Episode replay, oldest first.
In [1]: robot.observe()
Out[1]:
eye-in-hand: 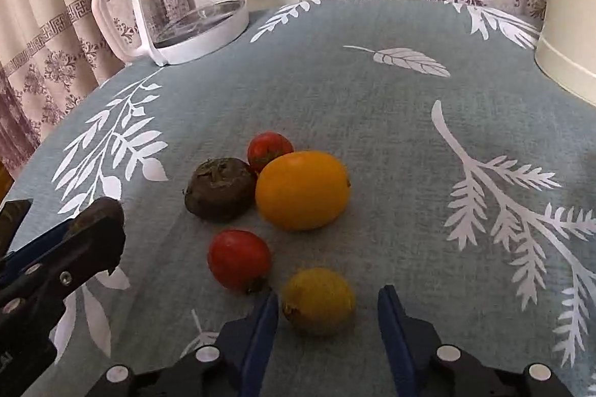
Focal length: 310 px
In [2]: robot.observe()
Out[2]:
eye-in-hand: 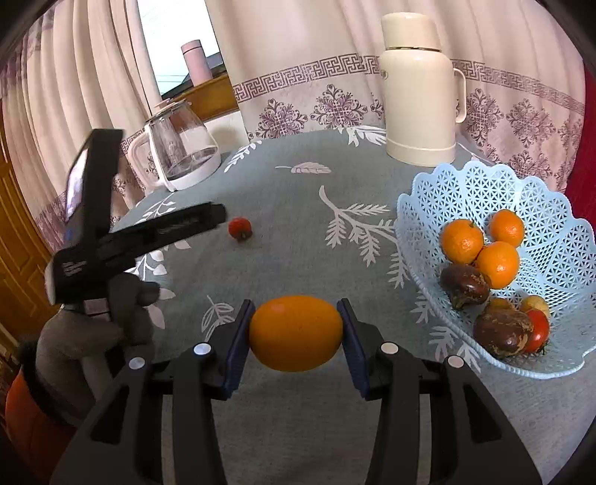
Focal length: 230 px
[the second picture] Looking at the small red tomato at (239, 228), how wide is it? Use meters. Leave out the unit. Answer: 0.028
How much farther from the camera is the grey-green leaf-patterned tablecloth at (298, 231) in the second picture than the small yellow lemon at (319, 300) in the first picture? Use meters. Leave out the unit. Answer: 0.137
